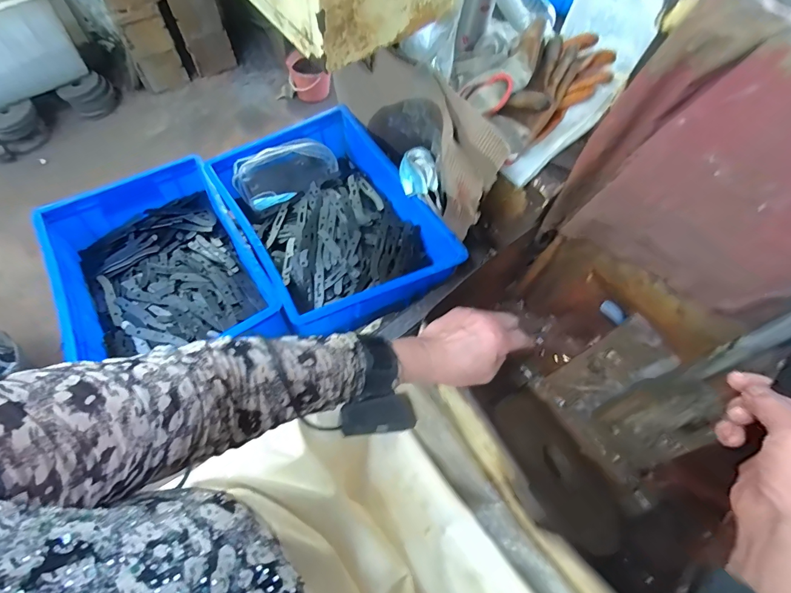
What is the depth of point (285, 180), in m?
0.78
